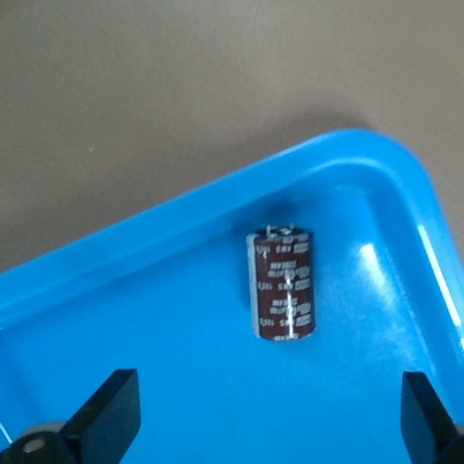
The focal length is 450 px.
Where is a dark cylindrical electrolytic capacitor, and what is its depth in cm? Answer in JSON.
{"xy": [280, 251], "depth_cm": 18.6}
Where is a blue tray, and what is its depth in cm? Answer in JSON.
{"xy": [250, 417], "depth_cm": 23.1}
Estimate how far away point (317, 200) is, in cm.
21.2
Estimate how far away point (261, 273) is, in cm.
18.9
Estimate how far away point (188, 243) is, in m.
0.210
